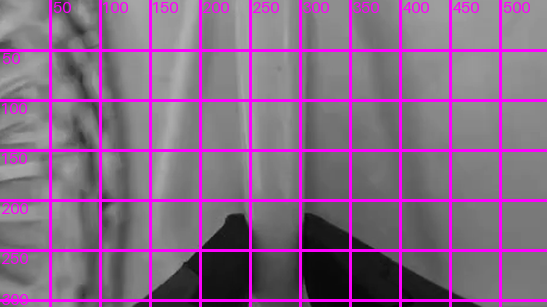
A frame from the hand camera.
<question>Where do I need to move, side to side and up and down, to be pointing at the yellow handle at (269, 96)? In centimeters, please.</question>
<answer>left by 0.3 centimeters; up by 4.0 centimeters</answer>
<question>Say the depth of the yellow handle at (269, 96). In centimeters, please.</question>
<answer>about 8.3 centimeters</answer>
